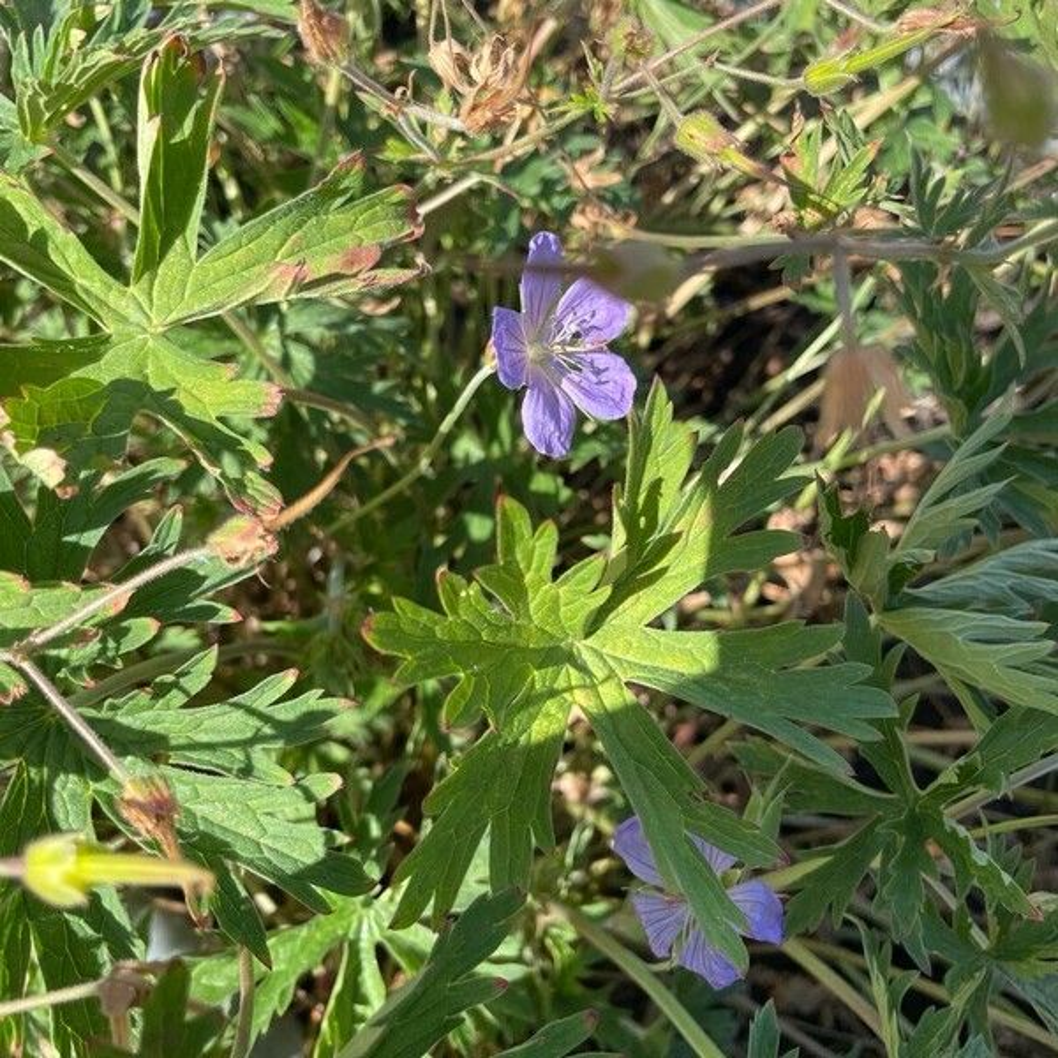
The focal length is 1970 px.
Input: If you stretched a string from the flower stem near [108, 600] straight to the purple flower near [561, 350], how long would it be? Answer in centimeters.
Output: 9.8 centimeters
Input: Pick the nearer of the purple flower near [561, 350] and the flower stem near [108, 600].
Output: the flower stem
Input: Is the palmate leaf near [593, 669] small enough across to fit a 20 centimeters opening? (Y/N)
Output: Y
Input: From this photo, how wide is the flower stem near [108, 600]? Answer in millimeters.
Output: 2 millimeters
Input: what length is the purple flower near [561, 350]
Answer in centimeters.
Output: 3.9 centimeters
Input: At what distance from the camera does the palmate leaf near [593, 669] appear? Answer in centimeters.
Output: 33.3 centimeters
